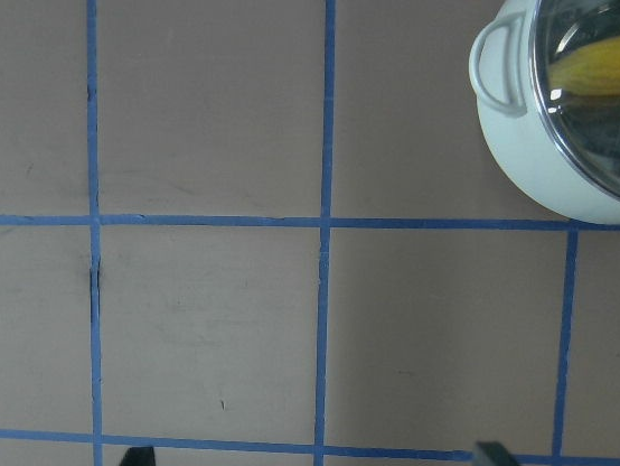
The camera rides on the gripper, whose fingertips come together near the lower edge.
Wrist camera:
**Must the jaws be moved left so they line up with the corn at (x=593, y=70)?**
no

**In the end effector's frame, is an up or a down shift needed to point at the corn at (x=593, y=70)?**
up

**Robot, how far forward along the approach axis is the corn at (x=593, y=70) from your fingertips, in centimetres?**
26.5 cm

